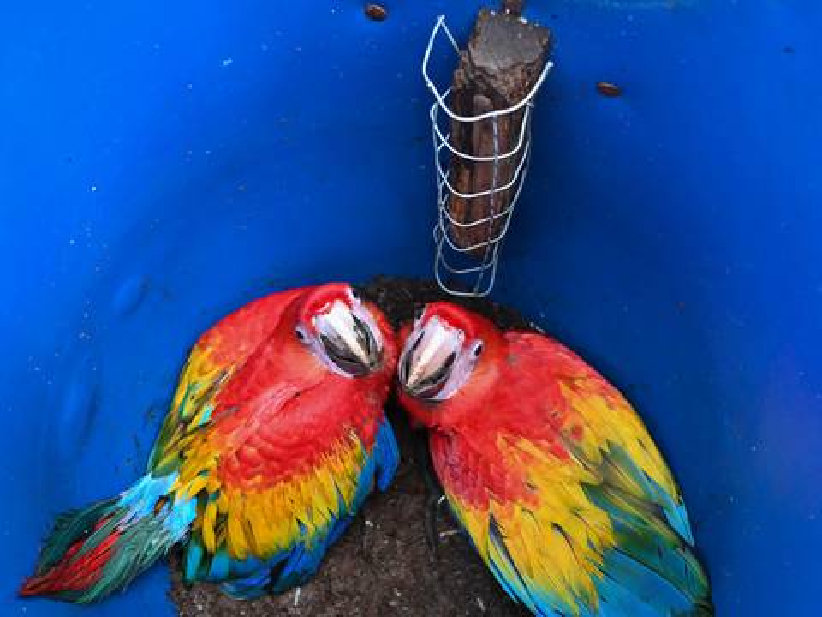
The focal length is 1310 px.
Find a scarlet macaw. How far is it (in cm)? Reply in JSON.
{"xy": [247, 455], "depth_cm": 128.3}
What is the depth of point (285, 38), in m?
1.254
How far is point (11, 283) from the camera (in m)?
1.183
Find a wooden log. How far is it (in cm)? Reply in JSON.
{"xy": [478, 93], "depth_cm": 118.9}
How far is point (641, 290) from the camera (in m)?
1.306
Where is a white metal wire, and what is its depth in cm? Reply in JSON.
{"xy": [447, 252], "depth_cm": 145.3}
